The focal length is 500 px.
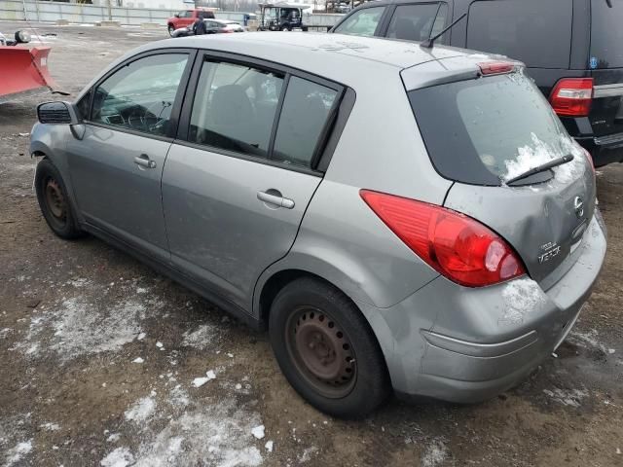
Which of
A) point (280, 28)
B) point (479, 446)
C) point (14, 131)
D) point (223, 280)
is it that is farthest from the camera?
point (280, 28)

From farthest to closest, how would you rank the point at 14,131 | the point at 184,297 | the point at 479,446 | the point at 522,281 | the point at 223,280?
1. the point at 14,131
2. the point at 184,297
3. the point at 223,280
4. the point at 479,446
5. the point at 522,281

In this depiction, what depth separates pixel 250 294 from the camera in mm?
2592

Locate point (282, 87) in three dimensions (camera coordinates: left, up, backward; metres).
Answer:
(0.14, 0.70, -2.41)

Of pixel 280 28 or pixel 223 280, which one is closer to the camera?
pixel 223 280

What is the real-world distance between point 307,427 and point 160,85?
7.18ft

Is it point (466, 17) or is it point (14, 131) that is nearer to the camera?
point (466, 17)

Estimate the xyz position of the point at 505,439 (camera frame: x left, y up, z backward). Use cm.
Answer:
(-90, -95, -231)

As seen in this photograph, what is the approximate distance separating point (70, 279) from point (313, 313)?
2185 mm

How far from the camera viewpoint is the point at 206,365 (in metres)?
2.77

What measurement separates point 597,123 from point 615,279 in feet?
4.96

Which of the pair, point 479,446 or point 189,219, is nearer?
point 479,446

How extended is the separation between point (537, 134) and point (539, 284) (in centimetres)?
77

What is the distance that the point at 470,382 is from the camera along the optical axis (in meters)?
1.91

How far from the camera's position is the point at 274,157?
2.38 metres

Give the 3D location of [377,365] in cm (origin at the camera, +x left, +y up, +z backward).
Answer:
(-28, -56, -211)

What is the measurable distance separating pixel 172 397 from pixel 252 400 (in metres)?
0.40

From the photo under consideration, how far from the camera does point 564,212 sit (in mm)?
2084

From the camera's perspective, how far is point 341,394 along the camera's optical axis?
91.6 inches

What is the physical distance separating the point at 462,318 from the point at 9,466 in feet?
6.50

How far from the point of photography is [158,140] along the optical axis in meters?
2.95

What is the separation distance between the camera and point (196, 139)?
9.06ft

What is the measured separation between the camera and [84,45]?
2325 cm
